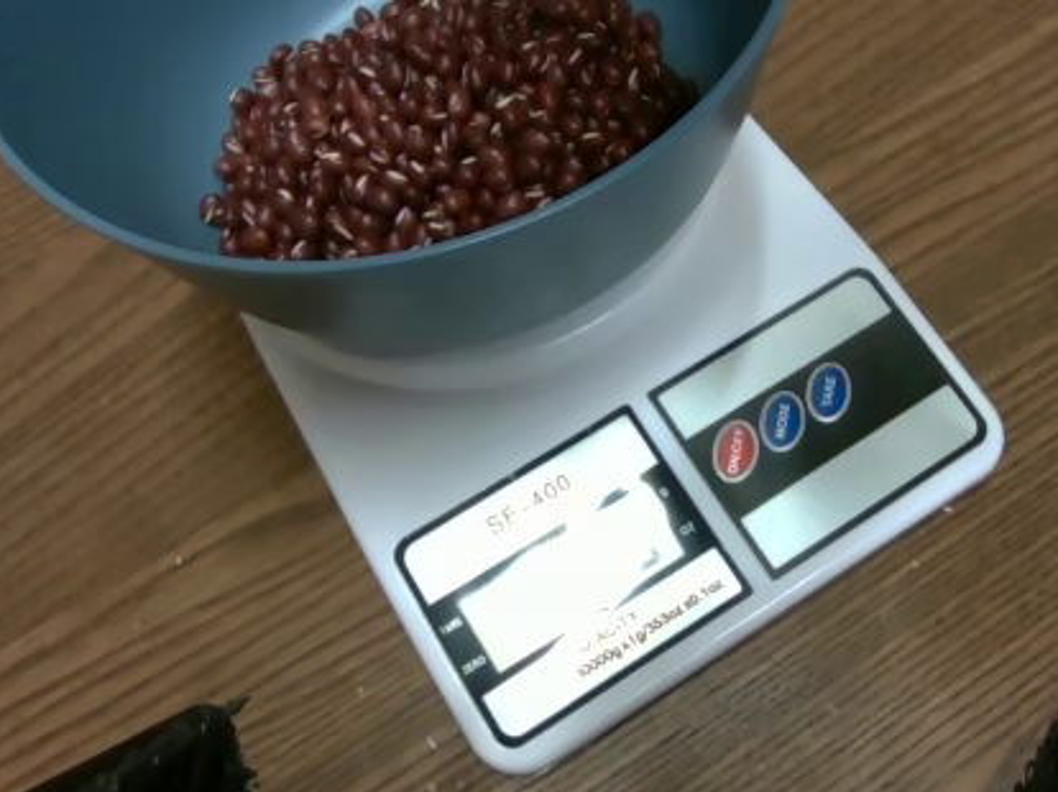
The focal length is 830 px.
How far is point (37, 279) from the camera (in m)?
0.260
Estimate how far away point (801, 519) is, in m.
0.202
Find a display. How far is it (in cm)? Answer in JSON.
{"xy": [573, 571], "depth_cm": 19.8}
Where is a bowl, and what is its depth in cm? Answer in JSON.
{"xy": [100, 77], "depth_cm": 18.7}
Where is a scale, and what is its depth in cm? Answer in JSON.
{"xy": [612, 481], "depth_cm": 20.4}
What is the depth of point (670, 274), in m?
0.222
